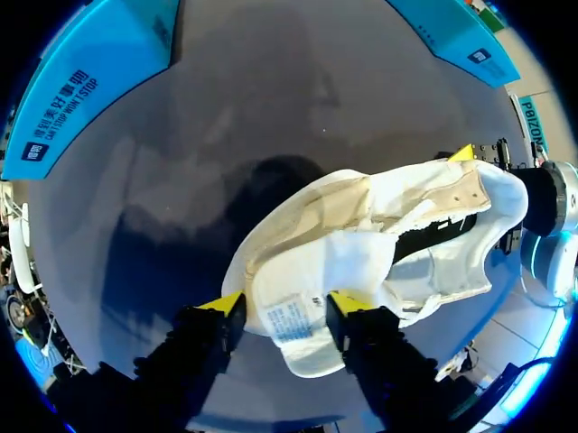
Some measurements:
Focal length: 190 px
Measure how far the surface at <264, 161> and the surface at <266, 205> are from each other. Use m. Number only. 0.038
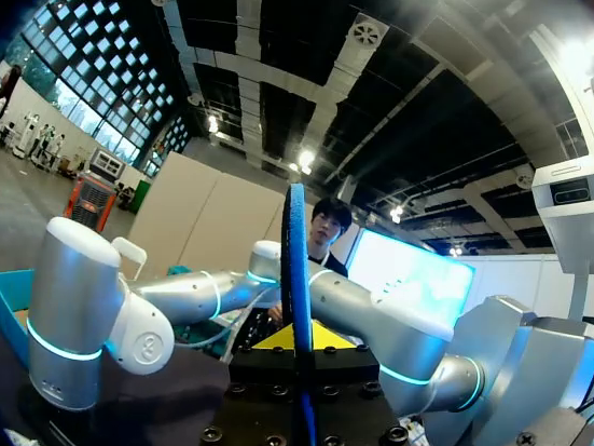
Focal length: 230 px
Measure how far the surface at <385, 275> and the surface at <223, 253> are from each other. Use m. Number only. 1.542
